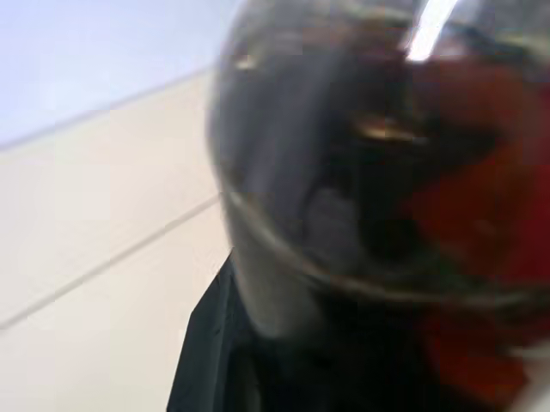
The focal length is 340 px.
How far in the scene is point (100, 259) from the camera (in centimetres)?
26.5

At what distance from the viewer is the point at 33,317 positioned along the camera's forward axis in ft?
0.748

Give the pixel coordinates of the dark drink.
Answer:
[343, 172]

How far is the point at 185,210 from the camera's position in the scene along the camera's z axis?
0.301 metres

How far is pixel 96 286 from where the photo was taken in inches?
9.57

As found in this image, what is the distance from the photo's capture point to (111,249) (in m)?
0.273
